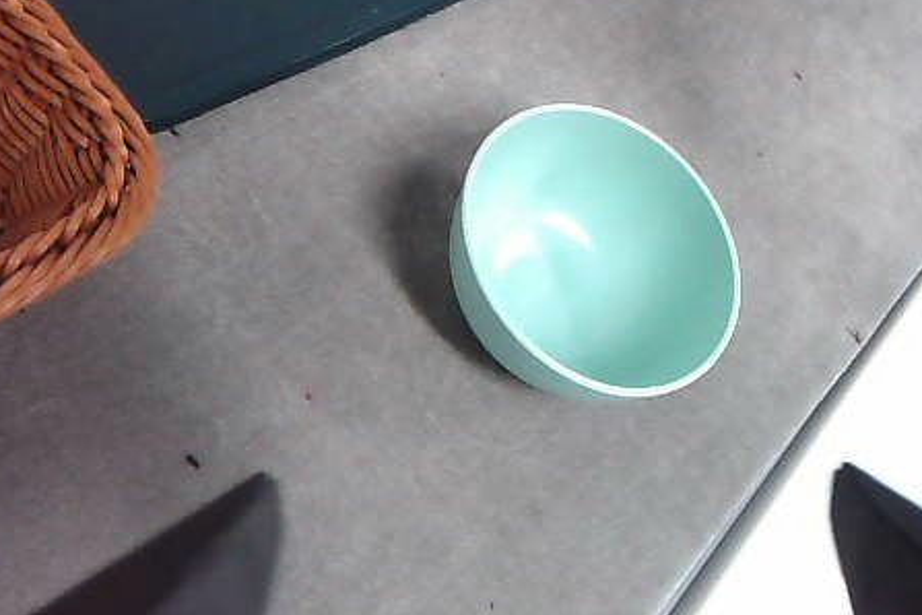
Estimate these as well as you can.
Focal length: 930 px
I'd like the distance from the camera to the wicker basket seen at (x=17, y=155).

11.3 inches

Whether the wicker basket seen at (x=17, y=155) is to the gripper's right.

No

